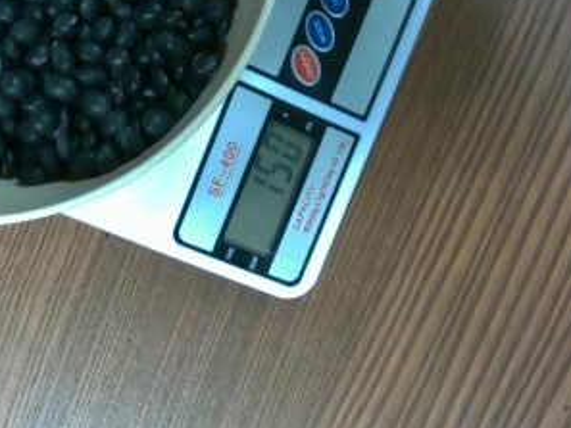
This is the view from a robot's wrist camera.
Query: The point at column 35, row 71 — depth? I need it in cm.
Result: Roughly 20.3 cm.
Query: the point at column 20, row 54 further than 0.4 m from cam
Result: No.
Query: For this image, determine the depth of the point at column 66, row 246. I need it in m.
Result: Roughly 0.263 m.
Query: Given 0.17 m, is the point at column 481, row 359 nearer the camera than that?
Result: No.
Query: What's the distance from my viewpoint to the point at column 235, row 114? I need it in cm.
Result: Roughly 24.8 cm.
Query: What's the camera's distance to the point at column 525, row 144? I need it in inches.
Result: Roughly 11.0 in.
